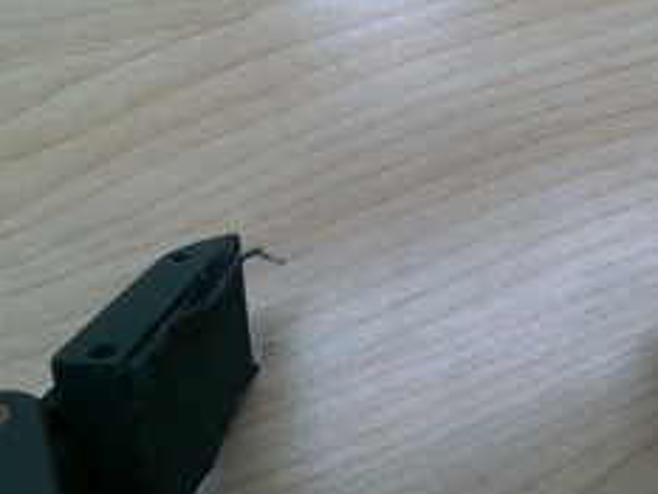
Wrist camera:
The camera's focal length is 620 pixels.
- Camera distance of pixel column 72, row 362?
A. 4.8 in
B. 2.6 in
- B
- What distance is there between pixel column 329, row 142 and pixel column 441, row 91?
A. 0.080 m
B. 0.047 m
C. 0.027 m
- C
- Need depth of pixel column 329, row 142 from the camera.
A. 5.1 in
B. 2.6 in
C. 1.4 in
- A
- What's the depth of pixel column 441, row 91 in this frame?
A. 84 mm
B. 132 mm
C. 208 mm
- B
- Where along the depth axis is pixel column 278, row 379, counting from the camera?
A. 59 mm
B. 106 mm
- B
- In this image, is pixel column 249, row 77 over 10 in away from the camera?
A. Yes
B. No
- B
